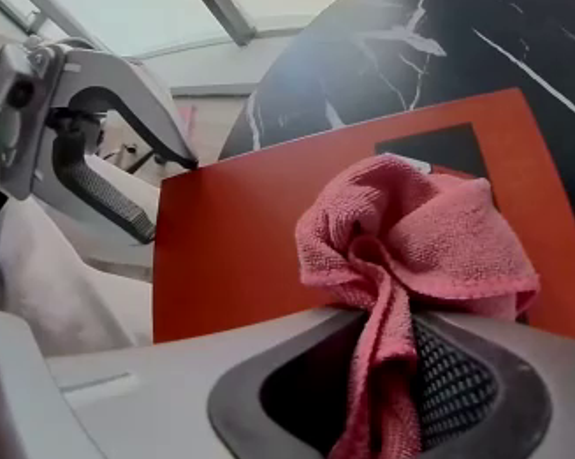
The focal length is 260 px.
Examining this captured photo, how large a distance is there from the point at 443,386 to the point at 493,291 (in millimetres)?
40

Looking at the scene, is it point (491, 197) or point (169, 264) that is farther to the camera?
point (169, 264)

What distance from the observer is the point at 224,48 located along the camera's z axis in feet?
4.554

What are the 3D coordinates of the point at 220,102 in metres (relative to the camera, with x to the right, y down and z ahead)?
(-0.392, -0.663, 1.391)

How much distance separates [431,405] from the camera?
0.078m

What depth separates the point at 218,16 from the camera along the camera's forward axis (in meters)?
1.062

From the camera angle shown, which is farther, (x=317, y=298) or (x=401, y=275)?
(x=317, y=298)

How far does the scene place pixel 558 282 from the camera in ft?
0.221

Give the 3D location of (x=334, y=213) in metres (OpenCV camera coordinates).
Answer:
(0.019, -0.006, 0.107)

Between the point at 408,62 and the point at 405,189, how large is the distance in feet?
0.388

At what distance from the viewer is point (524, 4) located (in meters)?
0.101

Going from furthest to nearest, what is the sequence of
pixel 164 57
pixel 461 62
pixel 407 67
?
pixel 164 57 → pixel 407 67 → pixel 461 62

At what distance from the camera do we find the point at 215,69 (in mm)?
1383

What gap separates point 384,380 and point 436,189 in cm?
7.8

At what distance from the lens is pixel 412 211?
0.324 ft

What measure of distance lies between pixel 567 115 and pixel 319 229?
0.522ft

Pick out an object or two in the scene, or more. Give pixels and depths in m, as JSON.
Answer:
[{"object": "pink cloth", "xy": [417, 240], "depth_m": 0.096}]

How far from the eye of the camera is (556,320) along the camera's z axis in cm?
6.6
